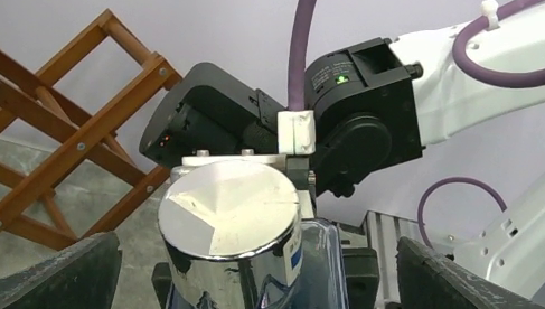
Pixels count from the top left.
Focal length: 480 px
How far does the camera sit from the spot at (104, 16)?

531 mm

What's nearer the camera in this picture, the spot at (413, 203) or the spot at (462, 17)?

the spot at (462, 17)

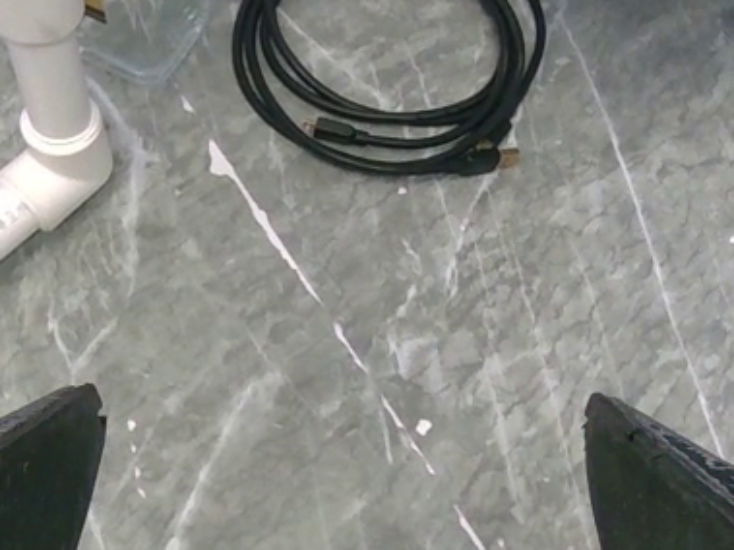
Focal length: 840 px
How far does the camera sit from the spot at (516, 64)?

452 mm

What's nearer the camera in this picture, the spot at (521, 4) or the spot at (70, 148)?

the spot at (70, 148)

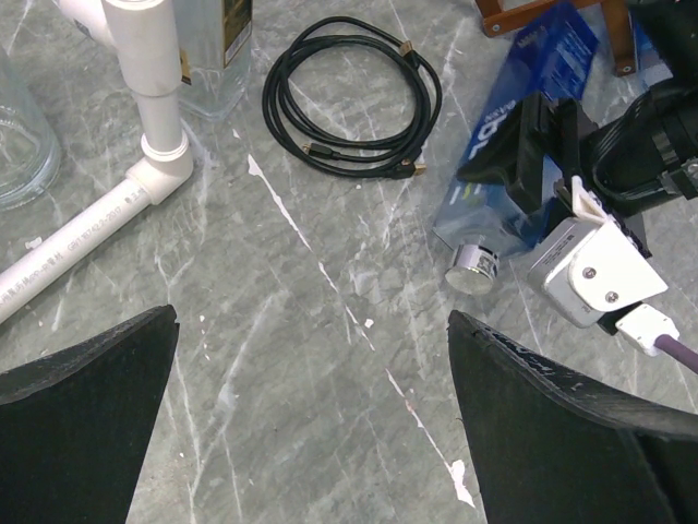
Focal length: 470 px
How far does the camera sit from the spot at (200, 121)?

408 mm

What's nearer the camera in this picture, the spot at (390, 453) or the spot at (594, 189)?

the spot at (594, 189)

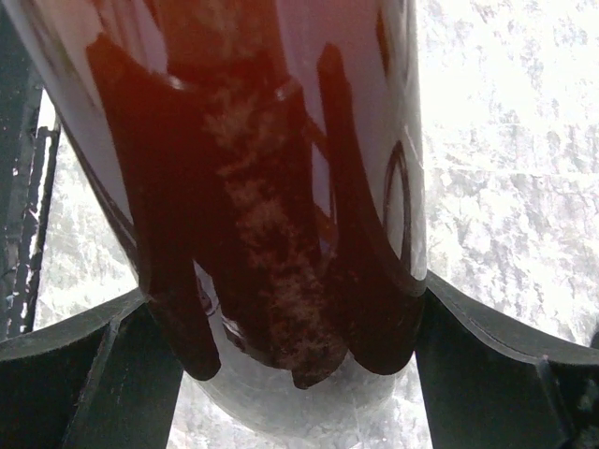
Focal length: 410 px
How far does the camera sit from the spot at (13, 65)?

277 mm

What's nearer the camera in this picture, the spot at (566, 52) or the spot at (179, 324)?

the spot at (179, 324)

